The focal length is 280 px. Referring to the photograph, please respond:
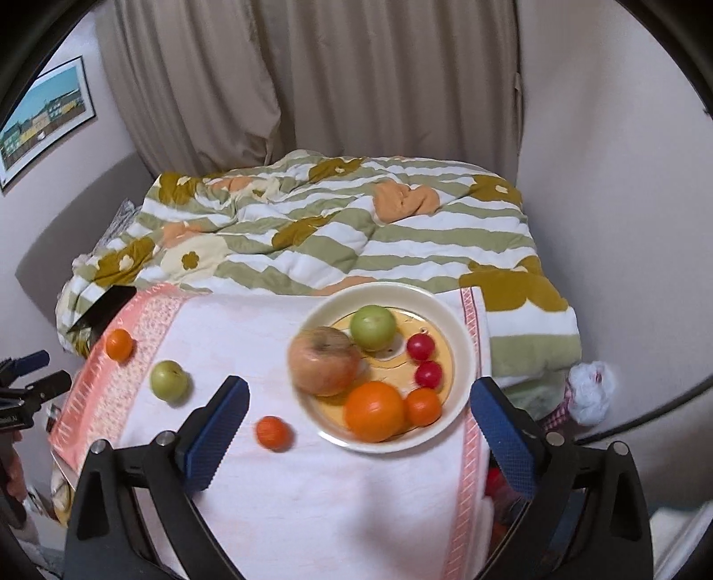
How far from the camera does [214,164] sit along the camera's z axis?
1.219 metres

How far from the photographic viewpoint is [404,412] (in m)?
0.223

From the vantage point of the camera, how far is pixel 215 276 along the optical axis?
72.6cm

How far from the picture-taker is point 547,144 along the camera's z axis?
2.188 ft

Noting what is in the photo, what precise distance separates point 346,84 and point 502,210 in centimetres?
89.8

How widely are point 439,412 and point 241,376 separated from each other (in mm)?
233

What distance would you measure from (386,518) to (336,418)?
0.115 meters

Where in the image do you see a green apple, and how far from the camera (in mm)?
(374, 327), 279 mm

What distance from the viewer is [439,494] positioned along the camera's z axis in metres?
0.202

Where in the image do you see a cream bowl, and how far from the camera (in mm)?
(464, 344), 272 mm

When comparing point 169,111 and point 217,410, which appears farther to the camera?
point 169,111

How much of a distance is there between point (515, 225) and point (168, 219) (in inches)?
51.29

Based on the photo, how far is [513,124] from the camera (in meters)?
0.842

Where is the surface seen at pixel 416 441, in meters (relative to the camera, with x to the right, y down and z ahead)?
(0.051, 0.119, 0.213)

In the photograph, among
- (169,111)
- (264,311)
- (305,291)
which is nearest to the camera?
(264,311)

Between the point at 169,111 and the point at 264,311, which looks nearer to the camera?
the point at 264,311

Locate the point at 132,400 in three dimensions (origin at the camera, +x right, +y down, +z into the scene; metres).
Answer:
(-0.346, 0.147, 0.294)

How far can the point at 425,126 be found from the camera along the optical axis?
1.065 metres

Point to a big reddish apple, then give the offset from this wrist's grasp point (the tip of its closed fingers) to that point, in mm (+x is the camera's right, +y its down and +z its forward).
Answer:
(325,366), offset (-30, 18, 105)

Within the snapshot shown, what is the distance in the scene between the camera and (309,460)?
9.48 inches
